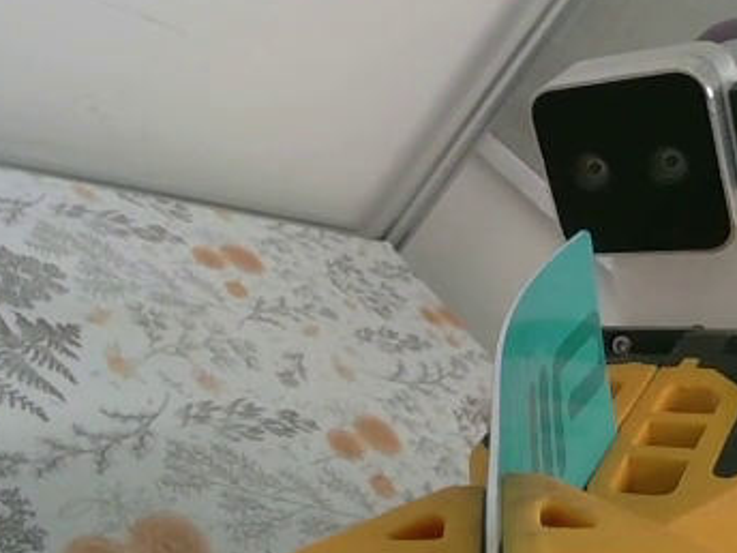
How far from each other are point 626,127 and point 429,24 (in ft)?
2.430

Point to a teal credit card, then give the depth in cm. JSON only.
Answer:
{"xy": [553, 367], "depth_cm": 12.1}

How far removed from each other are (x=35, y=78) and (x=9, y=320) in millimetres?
253

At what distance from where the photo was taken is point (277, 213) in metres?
0.939

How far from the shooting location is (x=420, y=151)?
100.6cm

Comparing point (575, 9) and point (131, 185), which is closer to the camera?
point (131, 185)

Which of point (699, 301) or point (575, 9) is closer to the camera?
point (699, 301)

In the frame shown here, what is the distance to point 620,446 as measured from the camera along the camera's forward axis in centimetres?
14.0

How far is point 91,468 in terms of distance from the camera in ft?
1.483

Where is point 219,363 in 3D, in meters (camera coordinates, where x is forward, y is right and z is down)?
(0.589, -0.098, 0.057)

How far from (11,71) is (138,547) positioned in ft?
1.320

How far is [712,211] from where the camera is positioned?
0.174 m

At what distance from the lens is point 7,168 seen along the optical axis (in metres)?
0.647

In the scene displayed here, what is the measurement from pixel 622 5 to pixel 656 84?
83.4 cm

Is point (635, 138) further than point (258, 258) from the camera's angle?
No

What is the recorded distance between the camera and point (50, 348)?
50.8cm

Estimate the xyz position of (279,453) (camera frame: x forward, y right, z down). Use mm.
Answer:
(547, -53, 109)

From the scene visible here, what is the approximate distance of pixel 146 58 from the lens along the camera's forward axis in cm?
72.0
